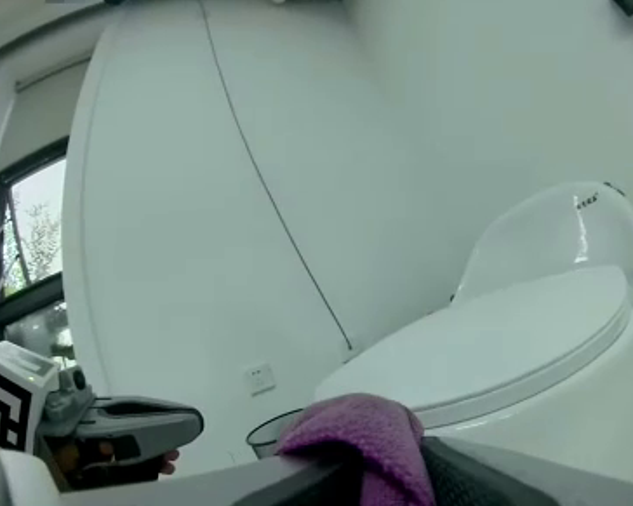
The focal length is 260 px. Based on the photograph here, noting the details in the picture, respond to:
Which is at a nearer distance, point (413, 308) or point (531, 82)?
point (531, 82)

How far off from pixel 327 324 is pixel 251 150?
78.0 centimetres

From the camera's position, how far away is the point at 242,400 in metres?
0.826

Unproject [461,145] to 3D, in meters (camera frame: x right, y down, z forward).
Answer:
(0.557, -0.465, 0.949)

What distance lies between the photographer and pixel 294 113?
1237 mm

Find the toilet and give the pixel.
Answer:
(529,353)

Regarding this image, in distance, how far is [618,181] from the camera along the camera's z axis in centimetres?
40.3

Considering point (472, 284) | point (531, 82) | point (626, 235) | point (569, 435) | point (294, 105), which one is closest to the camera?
point (569, 435)

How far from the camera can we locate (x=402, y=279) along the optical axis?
3.427 ft

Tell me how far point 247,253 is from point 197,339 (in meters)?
0.347

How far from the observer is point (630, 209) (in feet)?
0.738

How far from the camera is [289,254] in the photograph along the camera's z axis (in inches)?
39.85

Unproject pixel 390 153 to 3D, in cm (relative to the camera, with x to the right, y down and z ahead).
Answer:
(33.9, -49.6, 125.1)

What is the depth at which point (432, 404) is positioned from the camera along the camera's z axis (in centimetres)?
14.4

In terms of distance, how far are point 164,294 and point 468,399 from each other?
0.997 metres

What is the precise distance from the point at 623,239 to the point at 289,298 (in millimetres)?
933

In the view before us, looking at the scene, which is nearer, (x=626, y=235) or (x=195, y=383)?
(x=626, y=235)

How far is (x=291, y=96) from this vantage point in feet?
4.179
